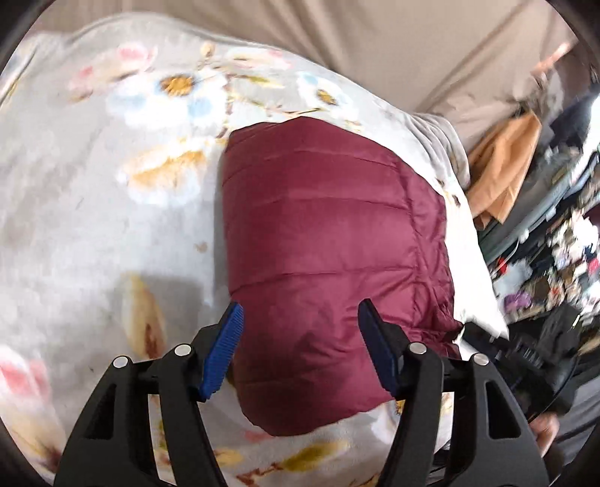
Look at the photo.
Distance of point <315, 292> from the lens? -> 6.0 in
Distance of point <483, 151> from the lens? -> 24.0 in
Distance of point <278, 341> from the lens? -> 5.5 in
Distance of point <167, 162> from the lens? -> 9.6 in
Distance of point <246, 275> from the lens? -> 6.7 in
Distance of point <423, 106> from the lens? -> 24.8 in
